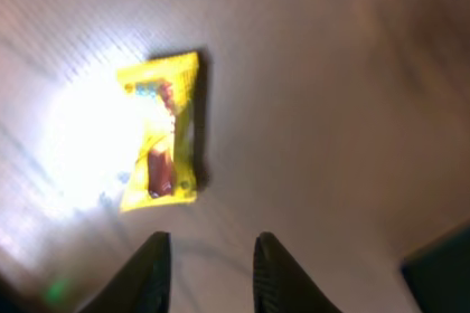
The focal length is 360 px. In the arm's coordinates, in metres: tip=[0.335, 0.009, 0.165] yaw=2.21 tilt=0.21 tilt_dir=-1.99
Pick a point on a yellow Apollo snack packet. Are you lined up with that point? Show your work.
Yellow Apollo snack packet: pixel (158, 82)
Where the gripper would land: (233, 104)
Error right in the image ≈ -0.048 m
Error up in the image ≈ 0.019 m
Image right, in the arm's axes = (cos(yaw), sin(yaw)) = (cos(2.21), sin(2.21)) = (-0.597, 0.803)
Image up, in the arm's axes = (-sin(yaw), cos(yaw)) = (-0.803, -0.597)
Move = error right × image right + error up × image up = -0.048 × (-0.597, 0.803) + 0.019 × (-0.803, -0.597) = (0.013, -0.050) m
Target = tip + move = (0.335, 0.009) + (0.013, -0.050) = (0.348, -0.041) m
Length of the move = √(0.013² + (-0.050)²) = 0.052 m
Lined up (within 0.02 m)? 0.052 ≥ 0.02, so no
